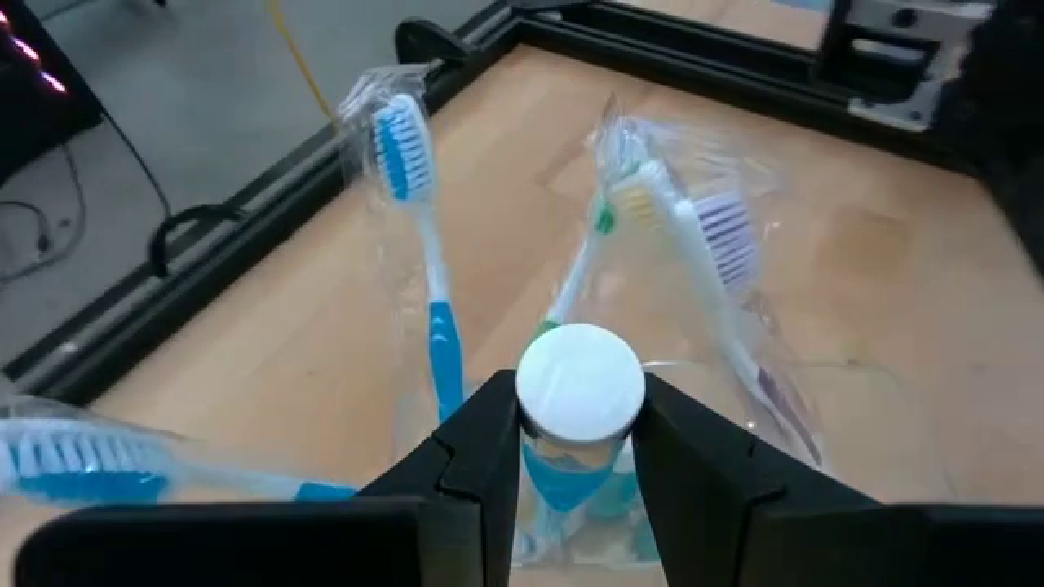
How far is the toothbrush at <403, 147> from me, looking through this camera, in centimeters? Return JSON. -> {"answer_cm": 13.1}
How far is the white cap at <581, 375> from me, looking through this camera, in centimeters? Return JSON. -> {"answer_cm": 9.3}
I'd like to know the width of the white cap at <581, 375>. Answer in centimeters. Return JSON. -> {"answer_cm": 2.2}
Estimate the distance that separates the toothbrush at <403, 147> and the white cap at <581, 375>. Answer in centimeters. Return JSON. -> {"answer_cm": 7.5}
